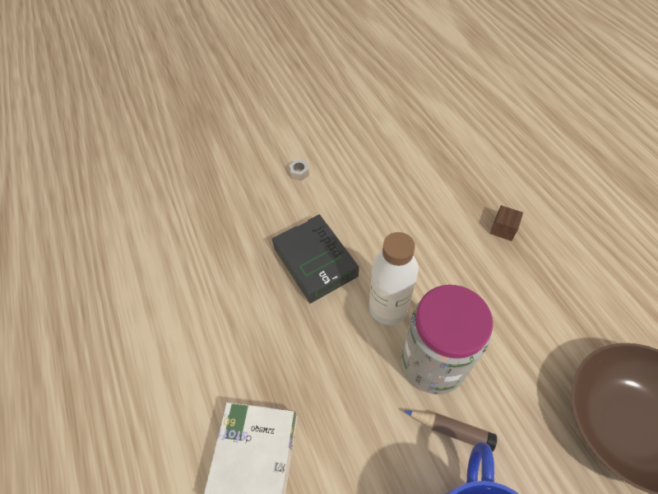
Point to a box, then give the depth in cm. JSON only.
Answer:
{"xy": [315, 258], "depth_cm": 55.9}

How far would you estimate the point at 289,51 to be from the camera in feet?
2.703

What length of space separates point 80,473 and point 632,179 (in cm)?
76.4

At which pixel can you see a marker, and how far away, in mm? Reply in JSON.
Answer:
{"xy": [455, 428], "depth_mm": 458}

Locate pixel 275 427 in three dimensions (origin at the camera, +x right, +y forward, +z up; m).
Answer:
(-0.052, 0.454, -0.177)

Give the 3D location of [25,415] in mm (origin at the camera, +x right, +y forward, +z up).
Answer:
(-327, 497, -181)

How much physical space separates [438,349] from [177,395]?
0.290 meters

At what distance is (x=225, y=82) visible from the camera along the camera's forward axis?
2.571 feet

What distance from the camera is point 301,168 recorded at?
67.1cm

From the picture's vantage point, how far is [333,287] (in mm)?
557

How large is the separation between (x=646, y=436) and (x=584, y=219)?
0.270 m

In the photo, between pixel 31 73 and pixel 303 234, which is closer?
pixel 303 234

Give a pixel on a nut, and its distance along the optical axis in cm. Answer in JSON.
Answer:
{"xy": [297, 166], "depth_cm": 66.8}

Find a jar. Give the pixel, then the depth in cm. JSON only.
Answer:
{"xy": [446, 338], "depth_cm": 39.8}

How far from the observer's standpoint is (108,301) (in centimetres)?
56.7

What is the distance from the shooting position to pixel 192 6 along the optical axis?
0.913 meters

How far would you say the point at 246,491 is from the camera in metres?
0.424

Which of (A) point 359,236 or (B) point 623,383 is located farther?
(A) point 359,236

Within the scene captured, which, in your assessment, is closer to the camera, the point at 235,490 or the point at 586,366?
the point at 235,490

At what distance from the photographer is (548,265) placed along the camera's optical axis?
22.56 inches

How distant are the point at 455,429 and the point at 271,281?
0.267m
